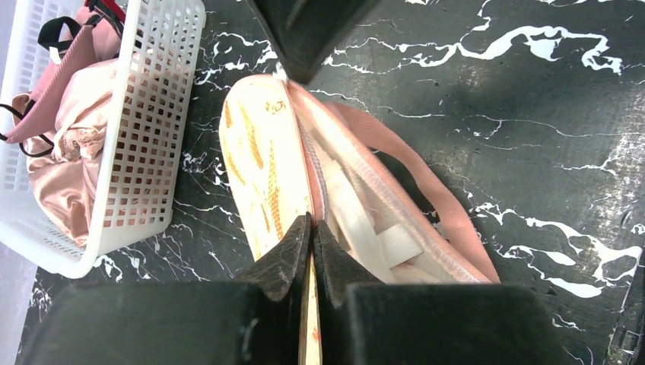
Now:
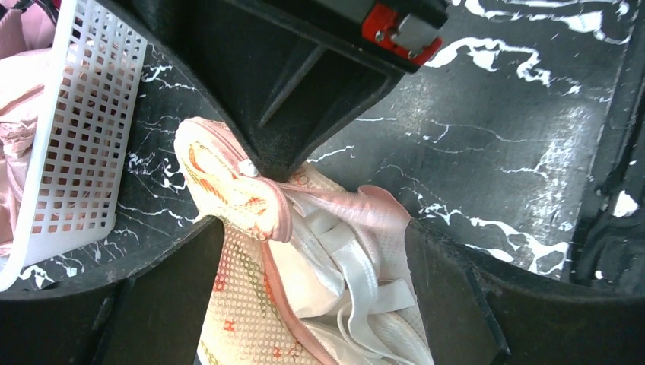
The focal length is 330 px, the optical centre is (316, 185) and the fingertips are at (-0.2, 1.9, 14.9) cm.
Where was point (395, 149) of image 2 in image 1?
[443, 146]
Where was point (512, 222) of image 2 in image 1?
[574, 223]
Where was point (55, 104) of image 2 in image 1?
[121, 109]
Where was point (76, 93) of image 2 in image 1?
[138, 98]
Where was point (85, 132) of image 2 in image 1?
[146, 134]
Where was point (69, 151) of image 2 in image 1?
[133, 152]
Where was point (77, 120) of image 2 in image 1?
[139, 123]
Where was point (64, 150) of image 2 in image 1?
[128, 151]
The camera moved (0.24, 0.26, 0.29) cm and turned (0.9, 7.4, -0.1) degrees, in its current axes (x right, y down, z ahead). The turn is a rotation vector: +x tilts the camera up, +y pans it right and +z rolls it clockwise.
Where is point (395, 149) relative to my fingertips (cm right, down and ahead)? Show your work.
Same point in image 1: (443, 146)
Lens distortion: small
Corrected for the turn = (443, 146) rotated by (-0.9, -7.4, 0.1) degrees = (396, 153)
Disparity in y = 153 − 149 = 4 px, too small to triangulate
Depth by eye ≈ 25.3 cm
Right of the camera = (x − centre x) × depth / focal length = (395 − 316) × 25.3 / 330 = 6.1 cm
Down from the camera = (y − centre y) × depth / focal length = (149 − 185) × 25.3 / 330 = -2.8 cm
From the fingertips = (right, down, depth) − fingertips = (6.1, -2.8, 25.3) − (-0.2, 1.9, 14.9) = (6.3, -4.7, 10.4) cm
Between the fingers? no
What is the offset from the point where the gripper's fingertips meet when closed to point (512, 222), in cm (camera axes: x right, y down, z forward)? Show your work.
Same point in image 1: (574, 223)
Lens distortion: small
Corrected for the turn = (574, 223) rotated by (-0.9, -7.4, 0.1) degrees = (512, 225)
Disparity in y = 225 − 222 = 3 px, too small to triangulate
Depth by eye ≈ 21.9 cm
Right of the camera = (x − centre x) × depth / focal length = (512 − 316) × 21.9 / 330 = 13.0 cm
Down from the camera = (y − centre y) × depth / focal length = (222 − 185) × 21.9 / 330 = 2.5 cm
From the fingertips = (right, down, depth) − fingertips = (13.0, 2.5, 21.9) − (-0.2, 1.9, 14.9) = (13.2, 0.6, 7.0) cm
Between the fingers? no
